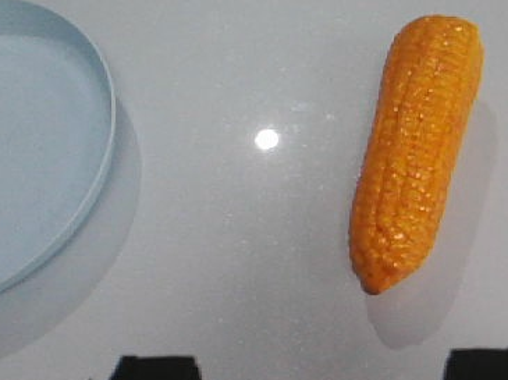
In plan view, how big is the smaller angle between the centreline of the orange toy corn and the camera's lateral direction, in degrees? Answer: 69°
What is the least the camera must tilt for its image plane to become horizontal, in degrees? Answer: 30°
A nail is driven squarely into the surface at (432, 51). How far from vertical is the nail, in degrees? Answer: 2°
